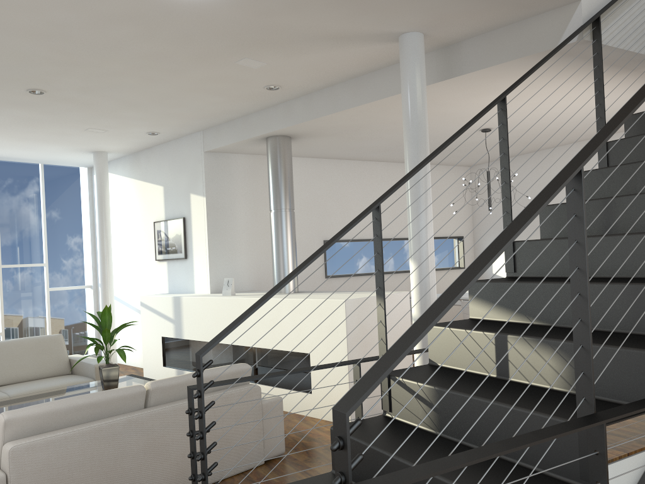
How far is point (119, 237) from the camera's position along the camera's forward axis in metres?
6.53

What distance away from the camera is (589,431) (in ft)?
4.47

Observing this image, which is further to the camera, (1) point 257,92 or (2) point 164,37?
(1) point 257,92

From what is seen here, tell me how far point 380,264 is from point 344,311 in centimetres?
161

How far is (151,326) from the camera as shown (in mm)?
5484

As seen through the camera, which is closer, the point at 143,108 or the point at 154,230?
the point at 143,108

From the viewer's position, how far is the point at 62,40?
3089mm

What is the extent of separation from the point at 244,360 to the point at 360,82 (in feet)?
7.68

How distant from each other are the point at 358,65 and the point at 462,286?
9.35ft

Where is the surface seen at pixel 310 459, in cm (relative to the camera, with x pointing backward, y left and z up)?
(-315, 7, -114)

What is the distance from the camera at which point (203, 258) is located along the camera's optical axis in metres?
5.39

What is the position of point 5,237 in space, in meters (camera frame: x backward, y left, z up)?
(-6.30, 3.58, 0.22)

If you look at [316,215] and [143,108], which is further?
[316,215]

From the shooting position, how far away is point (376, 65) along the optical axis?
3.76 meters

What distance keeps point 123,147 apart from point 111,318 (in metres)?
2.62

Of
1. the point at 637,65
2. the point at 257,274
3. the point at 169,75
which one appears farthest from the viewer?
the point at 257,274

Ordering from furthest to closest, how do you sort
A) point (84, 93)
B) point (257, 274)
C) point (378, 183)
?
point (378, 183)
point (257, 274)
point (84, 93)

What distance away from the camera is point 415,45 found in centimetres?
321

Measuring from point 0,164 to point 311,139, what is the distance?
376 centimetres

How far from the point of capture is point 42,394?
3861 millimetres

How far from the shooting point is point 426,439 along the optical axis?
6.18 feet

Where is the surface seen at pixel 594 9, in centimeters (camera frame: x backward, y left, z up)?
(-296, -144, 131)

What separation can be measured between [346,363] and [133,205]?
474cm
